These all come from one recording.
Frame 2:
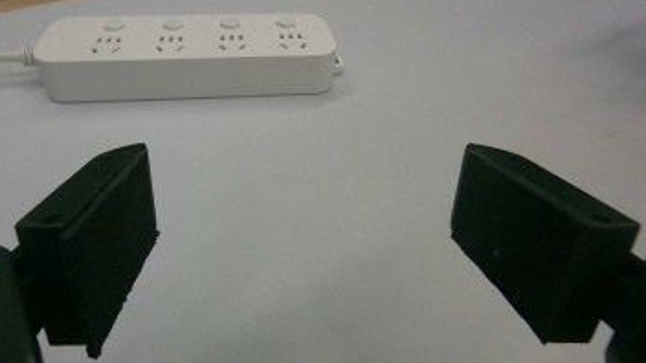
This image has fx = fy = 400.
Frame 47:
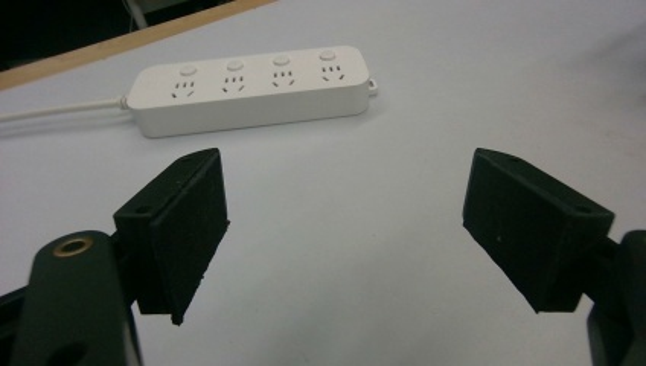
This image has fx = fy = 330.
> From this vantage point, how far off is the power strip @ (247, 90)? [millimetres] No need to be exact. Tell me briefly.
273 mm, roughly.
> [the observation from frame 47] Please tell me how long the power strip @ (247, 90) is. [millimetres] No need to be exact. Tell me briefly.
202 mm end to end.
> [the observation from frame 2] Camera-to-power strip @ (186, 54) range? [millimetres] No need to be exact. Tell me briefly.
About 264 mm.
